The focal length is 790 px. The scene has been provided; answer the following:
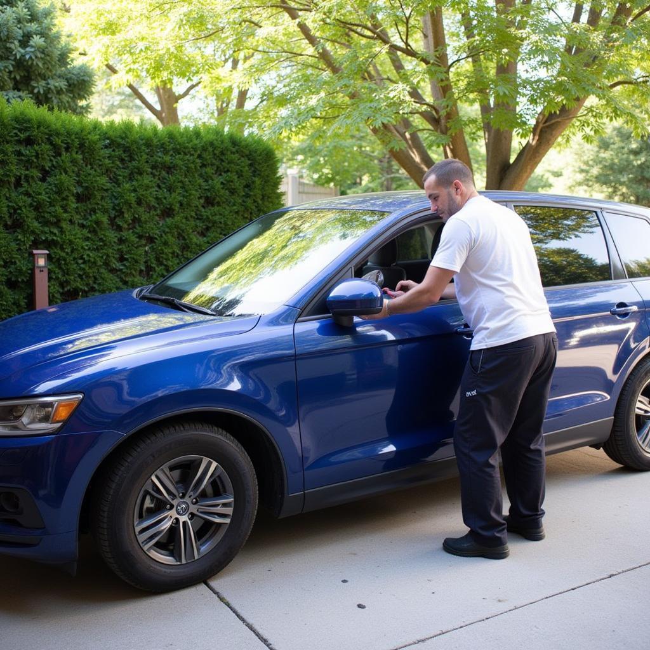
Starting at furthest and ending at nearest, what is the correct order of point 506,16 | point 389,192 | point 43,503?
point 506,16 → point 389,192 → point 43,503

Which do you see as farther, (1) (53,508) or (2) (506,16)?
(2) (506,16)

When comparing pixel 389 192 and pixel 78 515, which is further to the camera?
pixel 389 192

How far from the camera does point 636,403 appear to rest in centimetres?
480

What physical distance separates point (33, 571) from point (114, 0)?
10.7 meters

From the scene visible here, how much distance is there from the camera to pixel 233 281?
13.4 feet

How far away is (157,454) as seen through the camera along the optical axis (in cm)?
318

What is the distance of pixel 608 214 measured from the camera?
16.1 feet

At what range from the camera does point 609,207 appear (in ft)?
16.2

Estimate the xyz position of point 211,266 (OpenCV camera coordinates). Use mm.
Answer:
(-640, -332, 4477)

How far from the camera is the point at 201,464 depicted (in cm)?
332

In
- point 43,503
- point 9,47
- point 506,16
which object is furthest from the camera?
point 9,47

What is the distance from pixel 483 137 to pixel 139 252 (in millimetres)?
6355

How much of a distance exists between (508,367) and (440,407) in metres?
0.45

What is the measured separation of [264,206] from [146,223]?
1.48m

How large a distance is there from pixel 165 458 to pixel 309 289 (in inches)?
40.3

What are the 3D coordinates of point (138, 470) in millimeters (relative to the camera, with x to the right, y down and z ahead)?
(-739, 578, 3143)

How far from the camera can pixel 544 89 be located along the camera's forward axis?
8.80 metres

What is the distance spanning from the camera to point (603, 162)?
2469 cm

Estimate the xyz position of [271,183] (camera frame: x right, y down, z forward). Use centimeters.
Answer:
(-59, -157, 875)

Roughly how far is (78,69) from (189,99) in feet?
31.9

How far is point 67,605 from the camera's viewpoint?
330cm

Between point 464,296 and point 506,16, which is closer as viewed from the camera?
point 464,296
